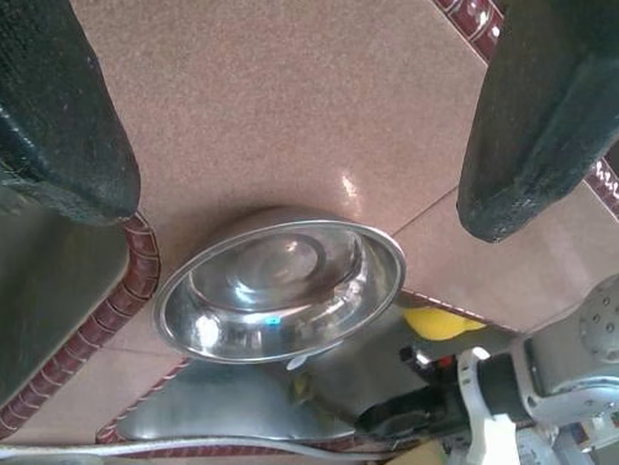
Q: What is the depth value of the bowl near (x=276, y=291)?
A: ~12.9 in
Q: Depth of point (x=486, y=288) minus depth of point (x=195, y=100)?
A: ~8.3 in
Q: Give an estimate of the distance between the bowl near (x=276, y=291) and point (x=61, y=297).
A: ~6.2 in
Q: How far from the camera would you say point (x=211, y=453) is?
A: ~22.6 in
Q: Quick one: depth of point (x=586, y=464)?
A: ~38.0 in
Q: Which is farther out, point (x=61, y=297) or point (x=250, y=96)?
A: point (x=61, y=297)
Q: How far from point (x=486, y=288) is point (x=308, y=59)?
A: ~11.2 in
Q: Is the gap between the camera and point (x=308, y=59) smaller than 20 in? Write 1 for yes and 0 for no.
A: 1
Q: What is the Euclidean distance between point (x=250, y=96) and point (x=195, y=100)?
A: ~0.9 in
